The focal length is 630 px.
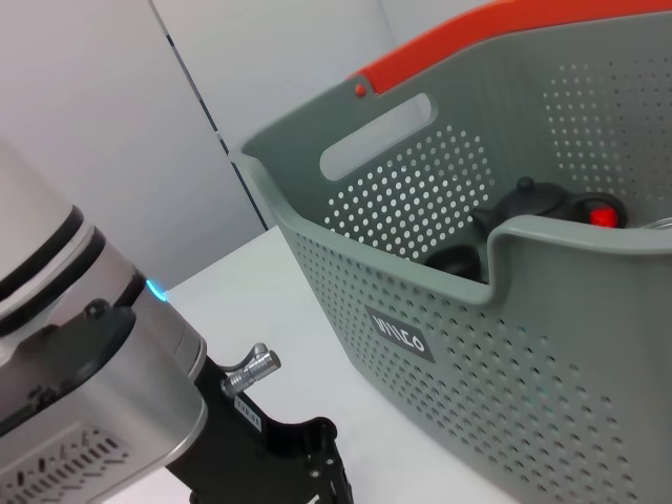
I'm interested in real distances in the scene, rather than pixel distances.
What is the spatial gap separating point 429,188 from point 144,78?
523 mm

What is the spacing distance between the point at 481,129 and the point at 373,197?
0.111 metres

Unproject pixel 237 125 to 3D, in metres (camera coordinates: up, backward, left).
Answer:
(0.192, -0.937, 0.153)

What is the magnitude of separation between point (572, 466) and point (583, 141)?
0.304 m

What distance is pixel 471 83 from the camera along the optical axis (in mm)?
512

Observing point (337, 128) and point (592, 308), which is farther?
point (337, 128)

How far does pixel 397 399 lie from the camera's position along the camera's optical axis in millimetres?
408

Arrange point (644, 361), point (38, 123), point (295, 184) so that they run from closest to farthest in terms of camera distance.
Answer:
point (644, 361), point (295, 184), point (38, 123)

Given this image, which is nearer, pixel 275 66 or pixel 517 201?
pixel 517 201

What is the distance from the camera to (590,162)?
50.0 cm

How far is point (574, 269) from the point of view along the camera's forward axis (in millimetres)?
188

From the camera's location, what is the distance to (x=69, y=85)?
0.839 metres

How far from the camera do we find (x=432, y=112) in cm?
51.2

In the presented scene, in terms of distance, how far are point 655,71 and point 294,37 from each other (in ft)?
1.888

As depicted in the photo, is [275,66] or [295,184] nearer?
[295,184]

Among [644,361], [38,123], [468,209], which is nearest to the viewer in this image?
[644,361]

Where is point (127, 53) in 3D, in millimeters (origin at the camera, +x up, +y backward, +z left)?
(272, -857, 286)

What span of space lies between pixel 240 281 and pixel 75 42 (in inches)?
15.69

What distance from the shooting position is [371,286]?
32.4cm

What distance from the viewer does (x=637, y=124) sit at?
0.448 meters

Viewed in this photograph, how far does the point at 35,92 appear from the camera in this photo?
0.824 meters

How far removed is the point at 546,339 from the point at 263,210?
2.631 feet

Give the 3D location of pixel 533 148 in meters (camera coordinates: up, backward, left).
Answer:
(0.090, -0.533, -0.160)
